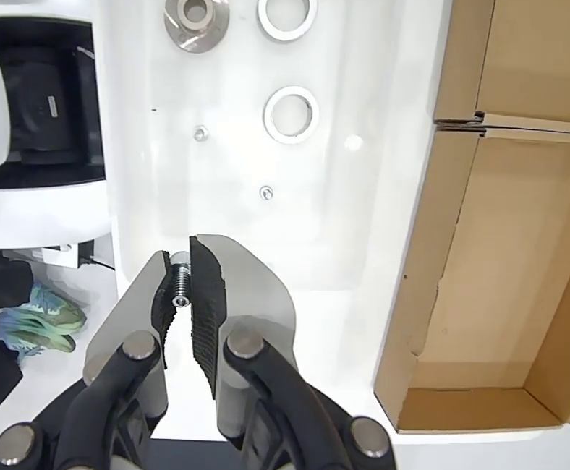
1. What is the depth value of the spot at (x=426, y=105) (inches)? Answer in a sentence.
The z-distance from the camera to the spot at (x=426, y=105) is 14.1 inches.
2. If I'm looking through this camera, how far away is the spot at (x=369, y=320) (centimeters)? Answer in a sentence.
Looking through the camera, the spot at (x=369, y=320) is about 42.4 centimeters away.
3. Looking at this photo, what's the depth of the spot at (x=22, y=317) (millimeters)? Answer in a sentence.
The camera sees the spot at (x=22, y=317) at a depth of 932 millimeters.
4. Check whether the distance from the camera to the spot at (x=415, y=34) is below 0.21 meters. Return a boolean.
False
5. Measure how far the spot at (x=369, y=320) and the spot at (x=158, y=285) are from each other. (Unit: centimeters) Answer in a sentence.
distance from the spot at (x=369, y=320) to the spot at (x=158, y=285) is roughly 35.9 centimeters
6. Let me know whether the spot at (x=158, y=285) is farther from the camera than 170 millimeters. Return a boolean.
False
